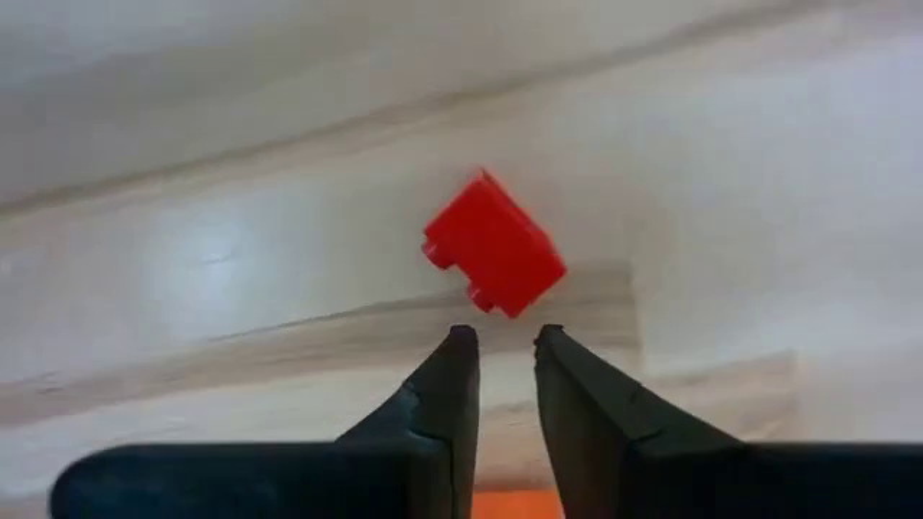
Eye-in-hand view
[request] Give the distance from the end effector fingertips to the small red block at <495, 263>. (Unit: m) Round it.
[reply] 0.02
